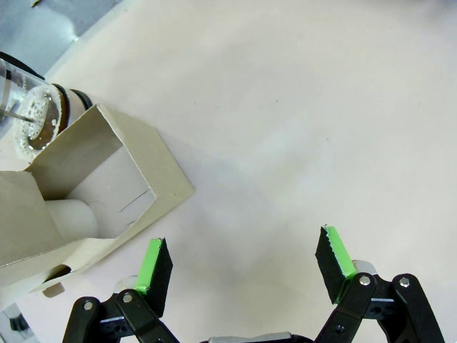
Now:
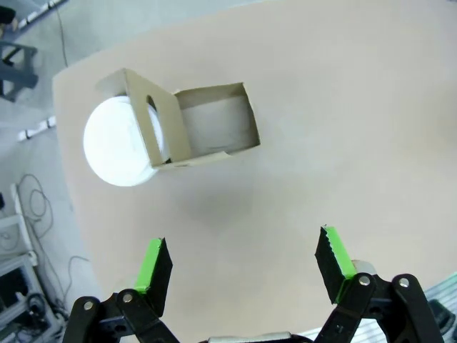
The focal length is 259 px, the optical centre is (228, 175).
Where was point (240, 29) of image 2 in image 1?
[121, 43]
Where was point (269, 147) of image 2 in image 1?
[212, 188]
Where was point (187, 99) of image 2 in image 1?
[63, 166]
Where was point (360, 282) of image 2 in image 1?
on the gripper
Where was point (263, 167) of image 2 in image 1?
[215, 222]
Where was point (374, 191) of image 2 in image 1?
[407, 183]
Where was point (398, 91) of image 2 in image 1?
[373, 21]
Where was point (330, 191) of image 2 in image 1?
[340, 216]
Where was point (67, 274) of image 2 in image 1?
out of view
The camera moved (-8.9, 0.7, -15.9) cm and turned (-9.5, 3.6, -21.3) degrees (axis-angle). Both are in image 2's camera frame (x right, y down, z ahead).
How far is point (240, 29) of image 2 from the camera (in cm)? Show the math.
Same point in image 1: (121, 43)
Lens distortion: too large to triangulate
Depth: about 38.0 cm
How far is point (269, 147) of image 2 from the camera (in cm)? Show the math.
Same point in image 1: (212, 188)
Lens distortion: small
With the camera's turn undone = (212, 188) rotated by (9.5, -3.6, 21.3) degrees = (200, 136)
Disparity in x = 200 - 269 = -69 px
Pixels from centre = 200 - 228 = -28 px
Depth = (focal length * move right - pixels from centre * move ahead) / disparity = (259 * (-8.9) - (-28) * (-15.9)) / (-69) = (-2305.1 - 445.2) / (-69) = -2750.3 / (-69) = 39.9 cm
